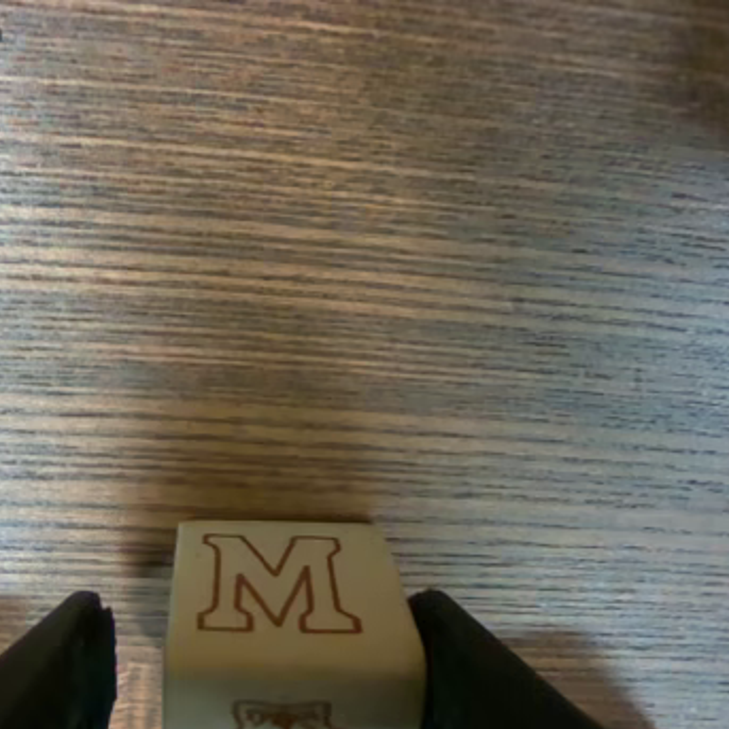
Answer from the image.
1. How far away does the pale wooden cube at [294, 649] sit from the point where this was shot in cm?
8.0
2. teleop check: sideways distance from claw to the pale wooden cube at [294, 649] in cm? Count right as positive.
0.4
